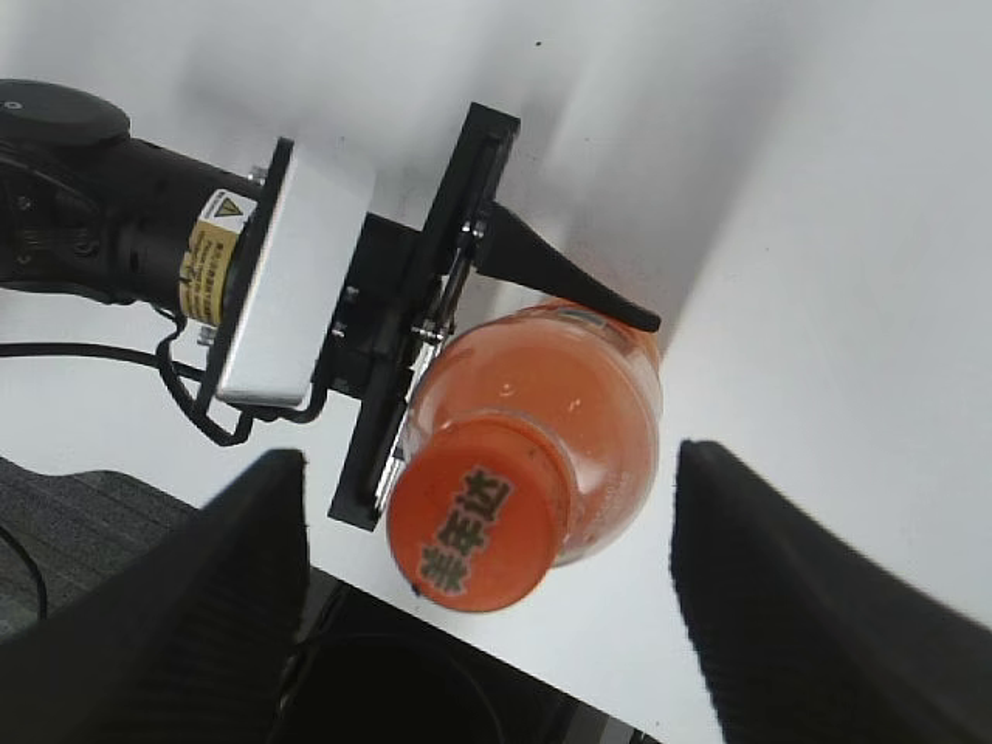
- how should the end effector move to reach the cap seen at (478, 532), relative to itself
Give it in millimetres. A rough figure will do. Number only. Use signs: + is right and up and forward.
= (-2, -4, -1)
